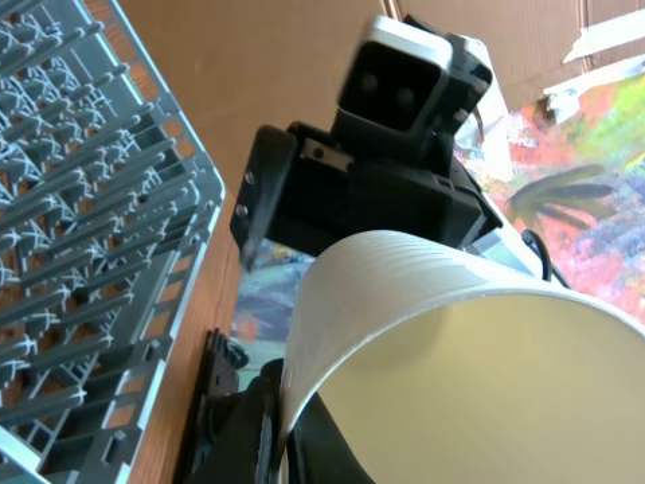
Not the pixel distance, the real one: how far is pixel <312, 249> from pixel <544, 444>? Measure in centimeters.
15.6 centimeters.
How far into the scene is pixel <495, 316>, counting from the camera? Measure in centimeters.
13.6 centimeters.
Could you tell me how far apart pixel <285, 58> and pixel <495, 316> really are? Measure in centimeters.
78.3 centimeters.
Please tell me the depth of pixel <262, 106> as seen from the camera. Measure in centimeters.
85.7 centimeters.
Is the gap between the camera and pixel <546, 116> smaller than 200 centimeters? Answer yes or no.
Yes.
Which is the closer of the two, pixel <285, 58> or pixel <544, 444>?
Pixel <544, 444>.
